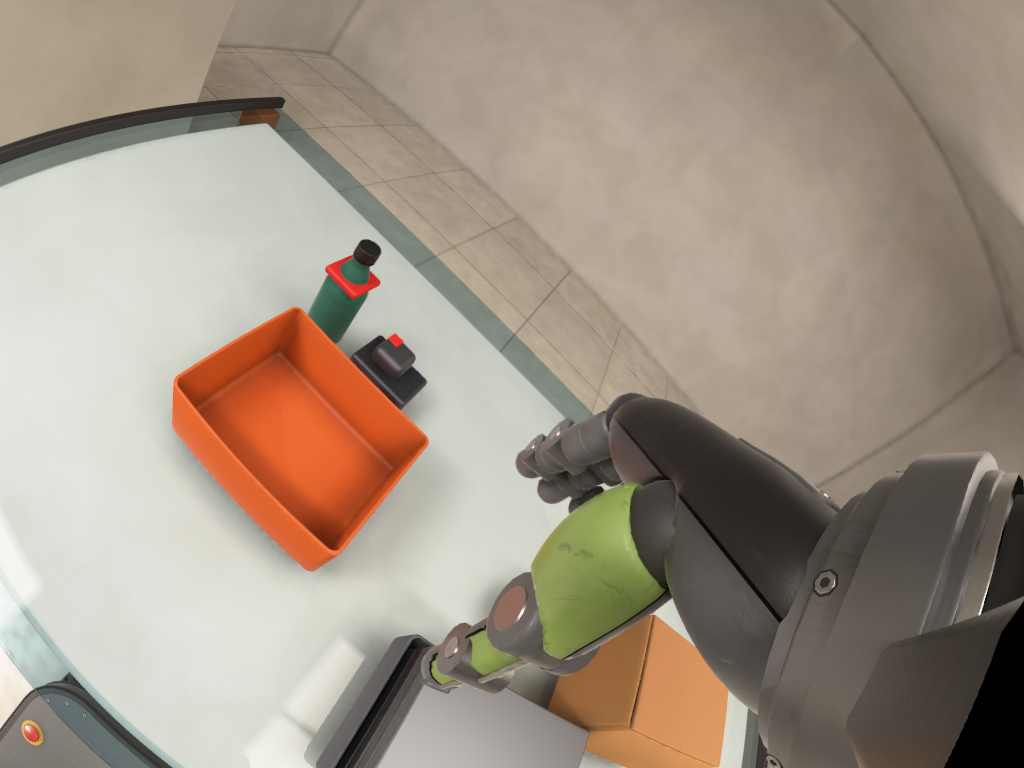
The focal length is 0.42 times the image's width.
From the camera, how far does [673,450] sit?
0.09m

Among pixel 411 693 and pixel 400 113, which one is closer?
pixel 411 693

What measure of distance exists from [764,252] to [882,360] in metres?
1.44

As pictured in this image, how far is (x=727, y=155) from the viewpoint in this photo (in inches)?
97.33

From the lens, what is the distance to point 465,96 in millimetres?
2869

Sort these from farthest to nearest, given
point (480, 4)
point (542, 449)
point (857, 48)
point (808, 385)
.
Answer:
point (808, 385), point (480, 4), point (857, 48), point (542, 449)

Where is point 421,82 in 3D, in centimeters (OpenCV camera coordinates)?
(-74.2, -247.3, 290.0)

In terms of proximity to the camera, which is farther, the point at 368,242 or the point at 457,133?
the point at 457,133

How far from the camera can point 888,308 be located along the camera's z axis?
2.46m

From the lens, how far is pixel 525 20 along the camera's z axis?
2409mm

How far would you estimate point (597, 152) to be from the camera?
2797 millimetres

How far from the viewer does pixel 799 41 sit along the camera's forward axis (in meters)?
1.82

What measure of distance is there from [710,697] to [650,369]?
3.04 metres

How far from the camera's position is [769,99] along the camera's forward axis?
2146mm

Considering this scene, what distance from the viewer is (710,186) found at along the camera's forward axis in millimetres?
2631

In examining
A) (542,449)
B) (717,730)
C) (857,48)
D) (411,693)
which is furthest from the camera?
(857,48)

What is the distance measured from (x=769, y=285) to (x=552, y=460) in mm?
3349

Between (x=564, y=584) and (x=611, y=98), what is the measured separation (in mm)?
3294

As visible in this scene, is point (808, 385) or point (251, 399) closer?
point (251, 399)

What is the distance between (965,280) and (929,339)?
2.020ft

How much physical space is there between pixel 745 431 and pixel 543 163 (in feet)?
9.26

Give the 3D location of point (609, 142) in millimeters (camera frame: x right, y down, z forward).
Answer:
(702, -1738, 2729)

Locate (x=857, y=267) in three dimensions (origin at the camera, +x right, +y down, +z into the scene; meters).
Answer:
(2.597, -0.876, 2.443)
